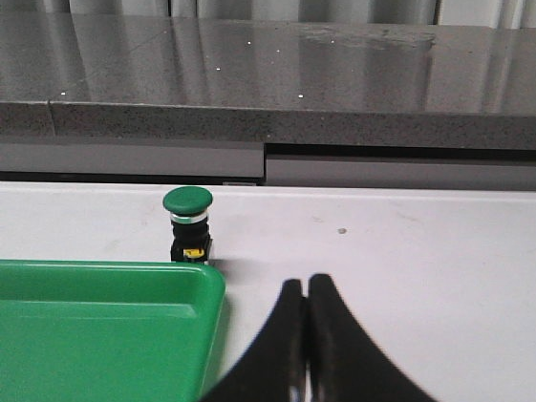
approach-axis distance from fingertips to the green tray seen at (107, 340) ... 18.1cm.
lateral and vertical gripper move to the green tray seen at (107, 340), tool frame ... Left by 14.5cm and down by 15.4cm.
